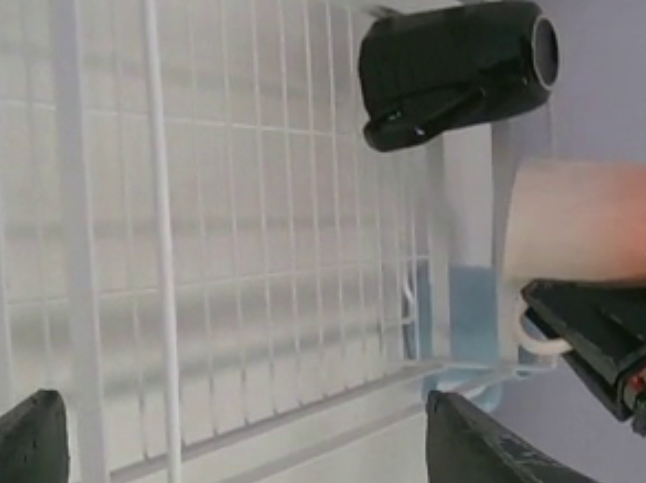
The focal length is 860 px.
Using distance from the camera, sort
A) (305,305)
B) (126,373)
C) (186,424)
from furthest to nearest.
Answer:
(305,305) > (186,424) > (126,373)

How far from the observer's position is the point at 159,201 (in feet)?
0.96

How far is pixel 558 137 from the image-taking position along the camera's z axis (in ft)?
3.02

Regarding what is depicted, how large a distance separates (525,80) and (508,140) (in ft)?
1.28

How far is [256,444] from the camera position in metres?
0.55

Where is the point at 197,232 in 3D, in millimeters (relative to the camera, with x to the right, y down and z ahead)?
(-75, -5, 509)

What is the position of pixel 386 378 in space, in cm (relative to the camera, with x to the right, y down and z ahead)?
(4.9, 10.8, 67.4)

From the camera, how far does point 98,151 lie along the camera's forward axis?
448mm

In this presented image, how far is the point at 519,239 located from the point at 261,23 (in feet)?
0.72

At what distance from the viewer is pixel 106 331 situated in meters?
0.45

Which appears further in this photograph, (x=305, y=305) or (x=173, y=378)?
(x=305, y=305)

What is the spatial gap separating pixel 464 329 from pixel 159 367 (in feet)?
0.92

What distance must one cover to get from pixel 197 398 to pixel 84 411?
0.650 feet

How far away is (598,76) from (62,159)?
2.364 ft

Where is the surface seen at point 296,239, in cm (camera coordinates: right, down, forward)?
(-1.9, -0.1, 59.2)

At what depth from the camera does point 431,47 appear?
563 mm

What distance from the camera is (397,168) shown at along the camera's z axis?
72.0 cm

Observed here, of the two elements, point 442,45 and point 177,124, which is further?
point 442,45

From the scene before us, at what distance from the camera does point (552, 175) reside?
0.51 metres

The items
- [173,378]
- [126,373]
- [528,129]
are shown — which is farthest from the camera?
[528,129]

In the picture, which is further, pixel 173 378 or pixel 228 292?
pixel 228 292

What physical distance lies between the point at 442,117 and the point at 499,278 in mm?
154

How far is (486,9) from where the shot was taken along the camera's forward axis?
21.83 inches
